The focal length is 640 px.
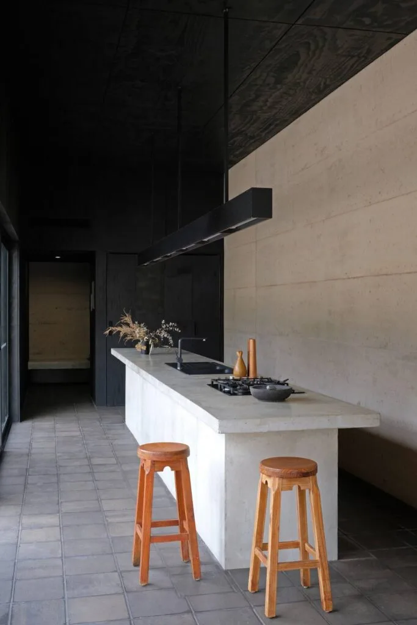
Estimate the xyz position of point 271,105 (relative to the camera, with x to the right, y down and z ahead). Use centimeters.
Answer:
(58, -191, 590)

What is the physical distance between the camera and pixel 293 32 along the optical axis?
4.24m

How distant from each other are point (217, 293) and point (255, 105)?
3621 mm

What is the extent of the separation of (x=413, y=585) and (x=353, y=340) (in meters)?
2.34

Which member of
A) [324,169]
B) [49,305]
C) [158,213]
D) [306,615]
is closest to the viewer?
[306,615]

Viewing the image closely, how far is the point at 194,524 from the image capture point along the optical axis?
3311 millimetres

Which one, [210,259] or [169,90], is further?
[210,259]

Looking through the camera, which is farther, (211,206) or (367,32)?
(211,206)

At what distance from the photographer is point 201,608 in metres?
2.90

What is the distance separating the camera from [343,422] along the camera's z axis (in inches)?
129

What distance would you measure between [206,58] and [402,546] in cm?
358

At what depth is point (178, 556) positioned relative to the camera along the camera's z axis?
11.7 ft

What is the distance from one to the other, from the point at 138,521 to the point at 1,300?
3.91 meters

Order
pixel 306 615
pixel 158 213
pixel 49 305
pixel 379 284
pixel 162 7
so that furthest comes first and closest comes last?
pixel 49 305, pixel 158 213, pixel 379 284, pixel 162 7, pixel 306 615

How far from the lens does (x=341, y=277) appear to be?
214 inches

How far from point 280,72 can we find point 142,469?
329 cm

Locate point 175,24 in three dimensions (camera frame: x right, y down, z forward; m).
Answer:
(-0.21, -1.85, 4.11)

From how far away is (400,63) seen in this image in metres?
4.52

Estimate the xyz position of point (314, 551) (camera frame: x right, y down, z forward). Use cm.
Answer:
(51, 114, 304)

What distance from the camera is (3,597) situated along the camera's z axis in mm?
3008

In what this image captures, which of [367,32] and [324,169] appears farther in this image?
[324,169]

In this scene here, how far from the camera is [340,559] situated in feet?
11.5

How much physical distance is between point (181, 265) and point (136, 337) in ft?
7.08
